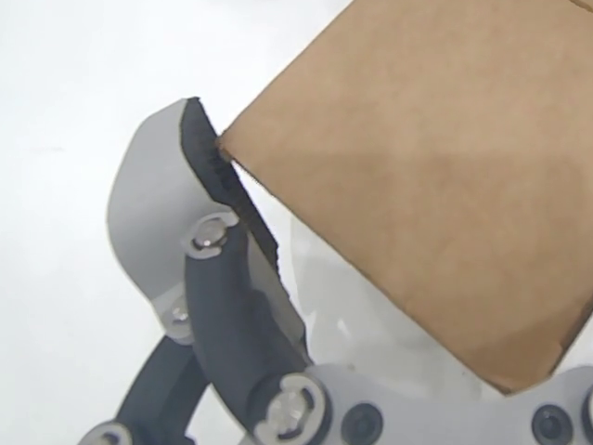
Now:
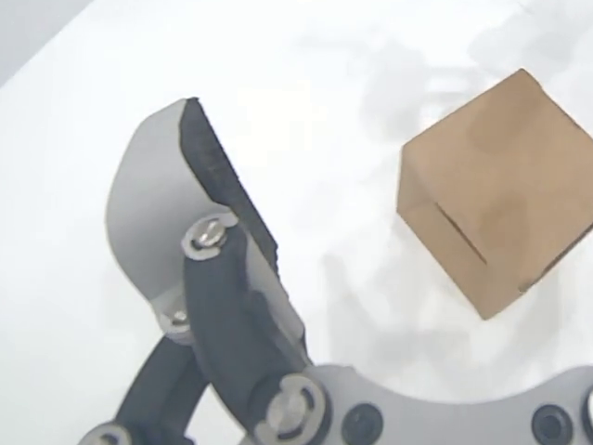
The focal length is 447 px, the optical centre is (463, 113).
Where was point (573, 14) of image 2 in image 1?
out of view
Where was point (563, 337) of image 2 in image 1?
out of view
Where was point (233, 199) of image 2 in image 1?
on the gripper
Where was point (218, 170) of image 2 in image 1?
on the gripper
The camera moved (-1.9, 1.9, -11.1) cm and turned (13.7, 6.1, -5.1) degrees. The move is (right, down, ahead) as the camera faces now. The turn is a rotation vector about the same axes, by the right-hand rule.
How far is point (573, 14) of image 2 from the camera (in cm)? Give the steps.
Same point in image 1: out of view, so can't triangulate
Depth by eye: about 38.1 cm
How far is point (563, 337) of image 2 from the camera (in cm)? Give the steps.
Same point in image 1: out of view, so can't triangulate
Depth by eye: about 24.2 cm
